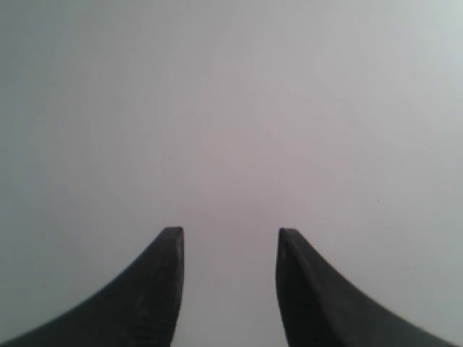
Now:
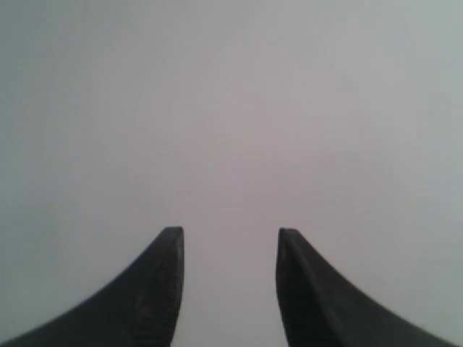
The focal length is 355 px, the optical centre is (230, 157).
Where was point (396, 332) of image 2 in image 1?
on the gripper
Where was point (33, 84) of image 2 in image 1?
out of view
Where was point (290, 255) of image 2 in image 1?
on the gripper
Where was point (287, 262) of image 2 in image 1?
on the gripper
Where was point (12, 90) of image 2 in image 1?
out of view
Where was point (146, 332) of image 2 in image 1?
on the gripper
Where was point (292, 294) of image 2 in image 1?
on the gripper
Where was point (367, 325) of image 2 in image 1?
on the gripper
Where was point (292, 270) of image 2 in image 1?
on the gripper
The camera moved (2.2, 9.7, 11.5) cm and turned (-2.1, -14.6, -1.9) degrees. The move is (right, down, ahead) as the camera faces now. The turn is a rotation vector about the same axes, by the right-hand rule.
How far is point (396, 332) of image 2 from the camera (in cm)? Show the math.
Same point in image 1: it moves with the camera, so can't triangulate
Depth: about 6.4 cm
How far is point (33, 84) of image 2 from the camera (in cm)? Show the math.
Same point in image 1: out of view, so can't triangulate
Depth: about 33.9 cm
